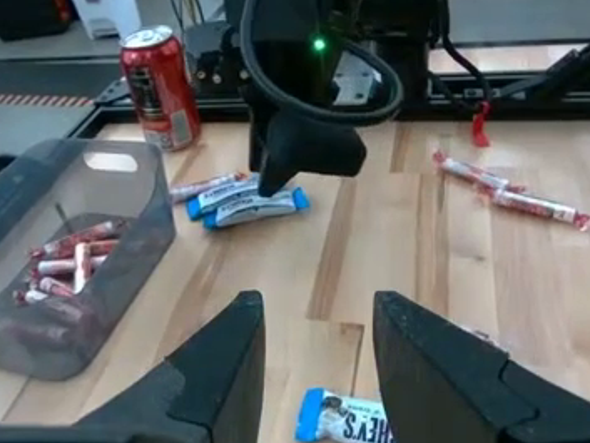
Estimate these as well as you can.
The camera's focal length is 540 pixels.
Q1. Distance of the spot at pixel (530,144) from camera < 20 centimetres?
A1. nope

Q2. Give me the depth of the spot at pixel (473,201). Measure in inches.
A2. 18 inches

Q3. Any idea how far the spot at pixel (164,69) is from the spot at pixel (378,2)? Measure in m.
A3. 0.22 metres

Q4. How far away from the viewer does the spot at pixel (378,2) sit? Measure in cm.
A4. 50 centimetres

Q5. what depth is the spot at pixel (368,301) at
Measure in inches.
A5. 16 inches

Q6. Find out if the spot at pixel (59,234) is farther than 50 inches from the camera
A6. nope

